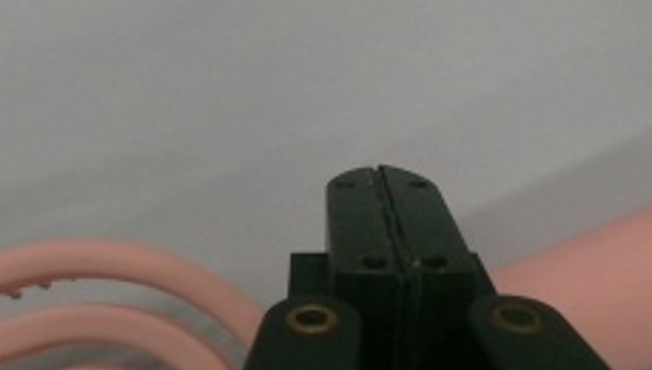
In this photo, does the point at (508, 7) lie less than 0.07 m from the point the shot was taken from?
no
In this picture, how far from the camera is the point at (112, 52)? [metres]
0.15
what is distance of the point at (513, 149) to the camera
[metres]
0.14
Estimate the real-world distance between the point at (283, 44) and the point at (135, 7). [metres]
0.04
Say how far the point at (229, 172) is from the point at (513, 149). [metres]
0.07
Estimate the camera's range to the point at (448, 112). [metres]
0.15
